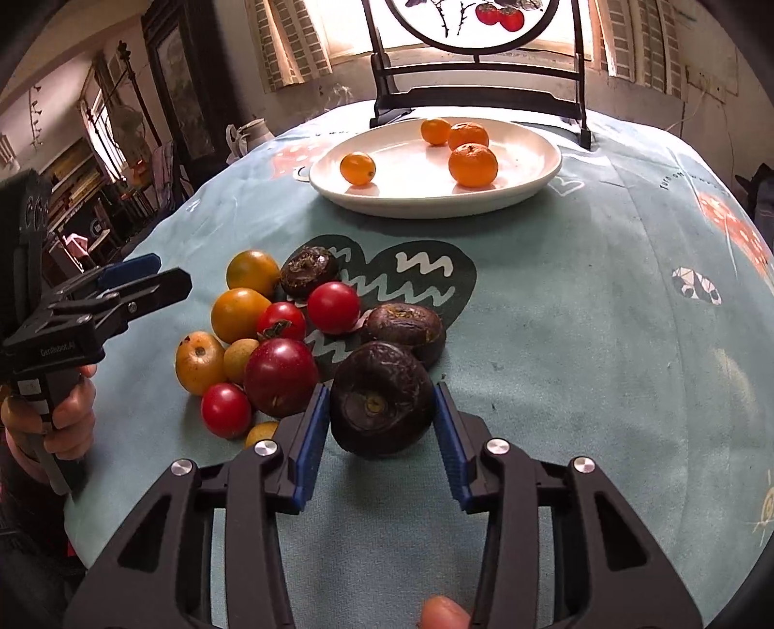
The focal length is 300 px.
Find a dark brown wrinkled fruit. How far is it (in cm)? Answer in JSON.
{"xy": [382, 400], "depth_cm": 10.7}
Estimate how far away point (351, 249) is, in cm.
22.2
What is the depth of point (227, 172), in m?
0.416
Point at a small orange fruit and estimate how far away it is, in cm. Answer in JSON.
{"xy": [474, 167], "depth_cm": 21.9}
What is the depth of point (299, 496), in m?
0.064
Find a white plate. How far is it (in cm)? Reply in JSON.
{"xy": [412, 184], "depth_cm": 26.3}
